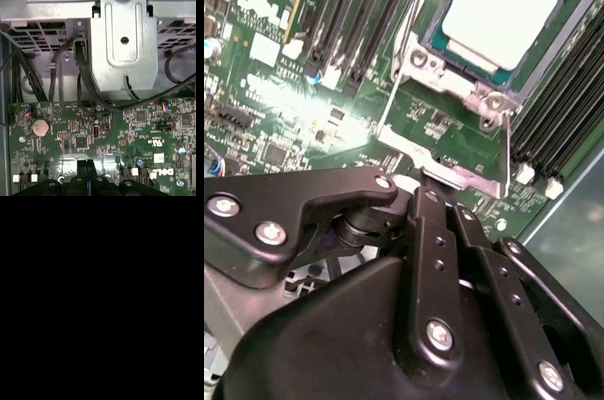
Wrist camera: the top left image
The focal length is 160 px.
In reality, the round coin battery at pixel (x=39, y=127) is 2.0 cm wide.
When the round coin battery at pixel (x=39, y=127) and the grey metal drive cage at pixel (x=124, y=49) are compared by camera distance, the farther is the round coin battery.
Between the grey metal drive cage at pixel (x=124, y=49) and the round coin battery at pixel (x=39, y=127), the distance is 12.9 cm.
